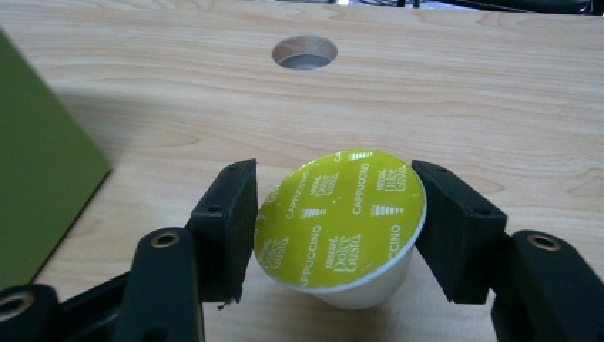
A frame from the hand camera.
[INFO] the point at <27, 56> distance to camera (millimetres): 262
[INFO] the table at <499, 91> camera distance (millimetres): 196
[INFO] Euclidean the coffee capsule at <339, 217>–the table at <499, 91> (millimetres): 178
